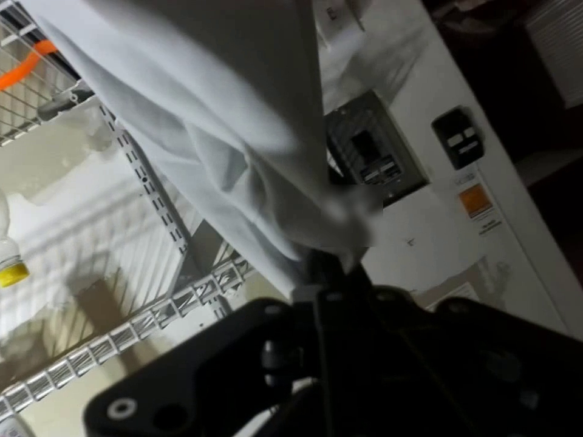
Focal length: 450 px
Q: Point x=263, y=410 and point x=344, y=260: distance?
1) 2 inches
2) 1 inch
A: 1
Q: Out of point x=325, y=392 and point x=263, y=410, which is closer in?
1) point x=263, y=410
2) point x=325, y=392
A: 2
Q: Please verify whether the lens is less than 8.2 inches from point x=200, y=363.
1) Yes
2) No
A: 1
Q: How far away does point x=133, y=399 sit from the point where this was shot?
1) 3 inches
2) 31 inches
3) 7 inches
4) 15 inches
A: 1
